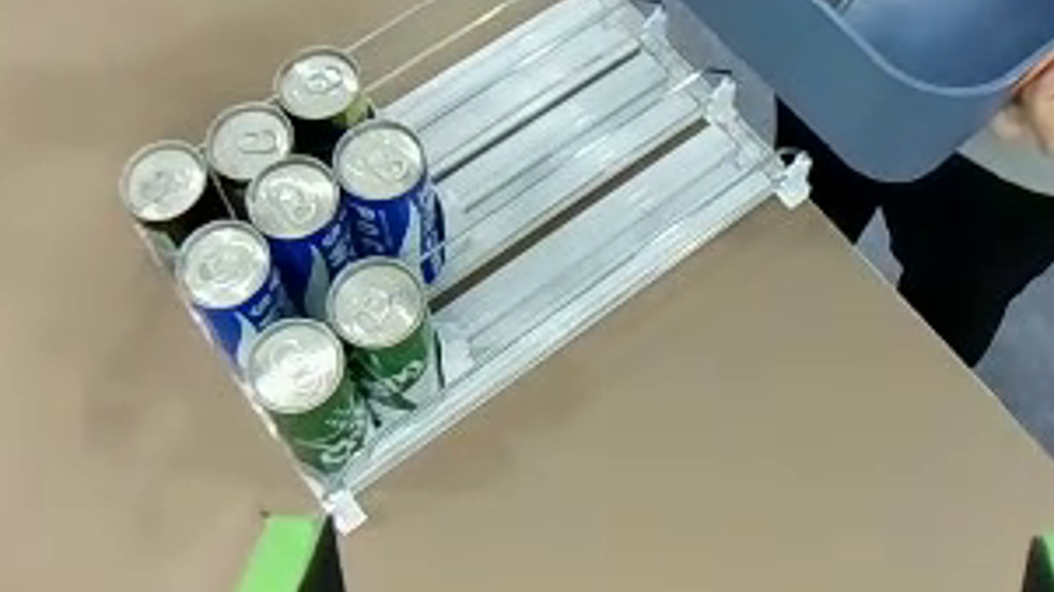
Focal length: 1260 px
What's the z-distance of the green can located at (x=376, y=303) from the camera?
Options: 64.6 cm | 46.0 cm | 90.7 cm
64.6 cm
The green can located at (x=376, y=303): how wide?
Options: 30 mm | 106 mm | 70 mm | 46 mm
46 mm
